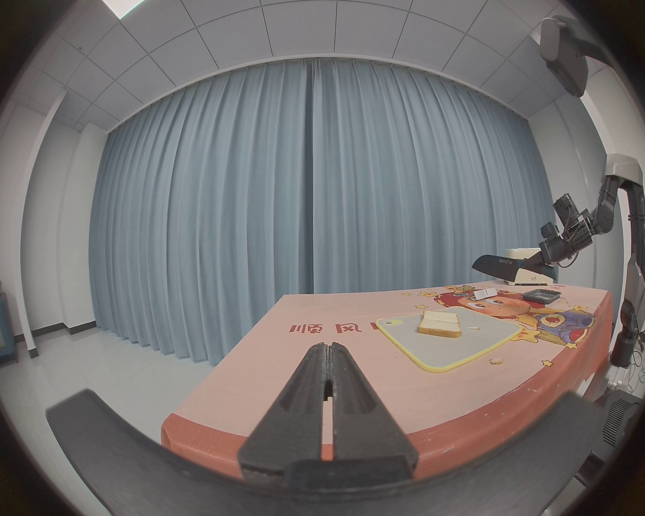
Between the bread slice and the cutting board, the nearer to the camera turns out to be the cutting board.
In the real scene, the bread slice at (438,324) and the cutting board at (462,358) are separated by 105 mm, point to point.
